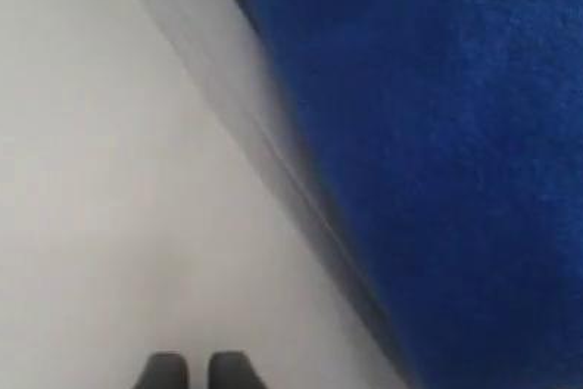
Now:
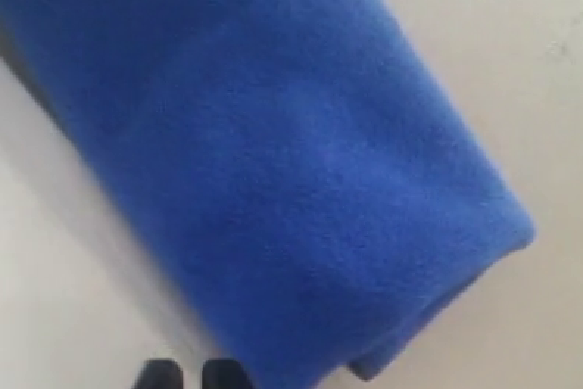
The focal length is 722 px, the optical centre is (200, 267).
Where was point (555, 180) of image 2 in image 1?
out of view
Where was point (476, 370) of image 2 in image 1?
out of view
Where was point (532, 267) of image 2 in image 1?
out of view
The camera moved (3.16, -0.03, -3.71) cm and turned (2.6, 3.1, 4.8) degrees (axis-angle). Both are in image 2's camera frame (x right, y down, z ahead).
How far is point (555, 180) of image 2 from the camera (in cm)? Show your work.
In image 1: out of view, so can't triangulate
Depth by eye ≈ 20.6 cm
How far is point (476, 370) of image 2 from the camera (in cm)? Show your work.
In image 1: out of view, so can't triangulate
Depth by eye ≈ 19.5 cm
